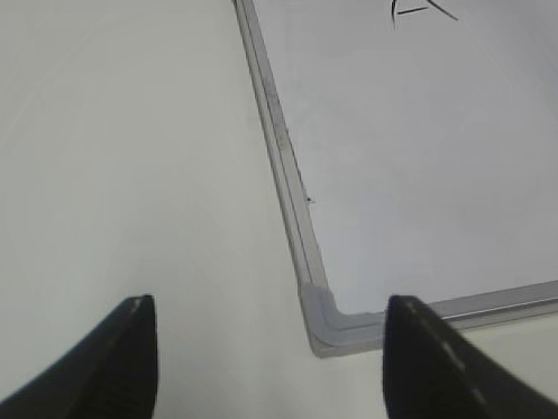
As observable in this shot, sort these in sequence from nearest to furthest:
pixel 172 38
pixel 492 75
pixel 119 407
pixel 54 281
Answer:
pixel 119 407
pixel 54 281
pixel 492 75
pixel 172 38

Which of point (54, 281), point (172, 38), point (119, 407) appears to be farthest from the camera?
point (172, 38)

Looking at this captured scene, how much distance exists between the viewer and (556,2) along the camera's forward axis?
1.743 feet

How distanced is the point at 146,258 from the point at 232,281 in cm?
6.8

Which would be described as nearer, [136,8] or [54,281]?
[54,281]

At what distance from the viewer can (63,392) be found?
0.263ft

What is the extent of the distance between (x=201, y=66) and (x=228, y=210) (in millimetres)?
174

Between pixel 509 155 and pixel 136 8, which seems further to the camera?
pixel 136 8

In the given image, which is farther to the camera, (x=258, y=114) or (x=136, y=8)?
(x=136, y=8)

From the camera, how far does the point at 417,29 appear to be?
52.4cm

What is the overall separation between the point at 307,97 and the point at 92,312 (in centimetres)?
25.0

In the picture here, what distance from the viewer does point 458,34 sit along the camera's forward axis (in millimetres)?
515

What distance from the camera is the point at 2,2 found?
61.1 centimetres

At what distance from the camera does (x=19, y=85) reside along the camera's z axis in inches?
20.57

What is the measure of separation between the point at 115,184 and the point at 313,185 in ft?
0.530

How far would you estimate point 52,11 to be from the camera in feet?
1.945

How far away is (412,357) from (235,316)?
0.278 metres

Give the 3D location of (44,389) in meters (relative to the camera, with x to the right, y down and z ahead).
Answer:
(-0.034, 0.026, 0.081)

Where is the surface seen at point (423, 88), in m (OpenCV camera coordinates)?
(0.123, -0.104, 0.477)

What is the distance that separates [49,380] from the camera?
0.083 m

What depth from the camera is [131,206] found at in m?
0.430

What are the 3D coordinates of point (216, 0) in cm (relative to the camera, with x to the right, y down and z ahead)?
(-6.7, -22.4, 58.4)

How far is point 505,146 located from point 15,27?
1.650 ft
